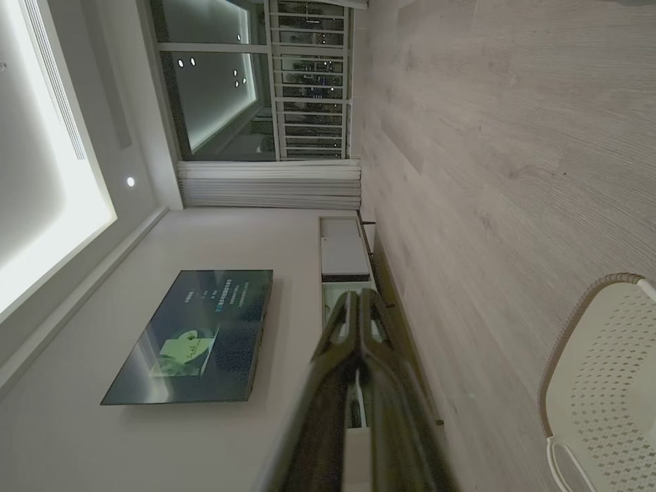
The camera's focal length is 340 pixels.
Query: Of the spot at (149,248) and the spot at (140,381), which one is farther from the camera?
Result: the spot at (149,248)
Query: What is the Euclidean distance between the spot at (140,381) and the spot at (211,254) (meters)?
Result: about 1.6 m
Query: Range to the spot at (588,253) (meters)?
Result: about 0.6 m
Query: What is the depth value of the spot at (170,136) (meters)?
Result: about 4.3 m
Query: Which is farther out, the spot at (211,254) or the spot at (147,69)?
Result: the spot at (147,69)
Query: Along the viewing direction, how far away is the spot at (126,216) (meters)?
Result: about 3.8 m
